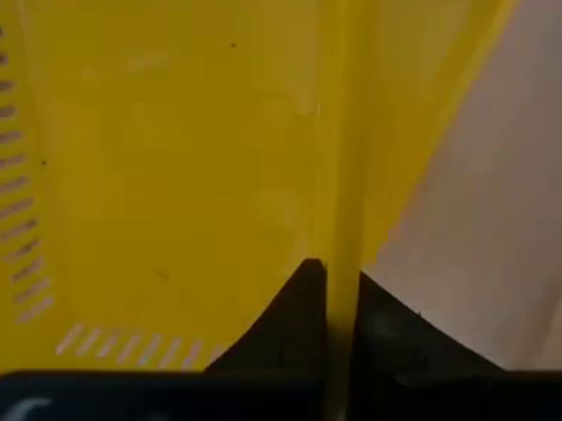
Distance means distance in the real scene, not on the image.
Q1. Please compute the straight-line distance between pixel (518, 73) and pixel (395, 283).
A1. 10.8 cm

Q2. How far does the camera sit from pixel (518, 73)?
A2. 20.0 cm

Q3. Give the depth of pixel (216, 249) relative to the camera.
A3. 21.2 cm

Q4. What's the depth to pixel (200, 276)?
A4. 21.6 cm

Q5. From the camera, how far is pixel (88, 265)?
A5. 22.0 cm

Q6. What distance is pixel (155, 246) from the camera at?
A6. 21.5 cm

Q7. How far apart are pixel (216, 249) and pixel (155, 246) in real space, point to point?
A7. 2.8 cm

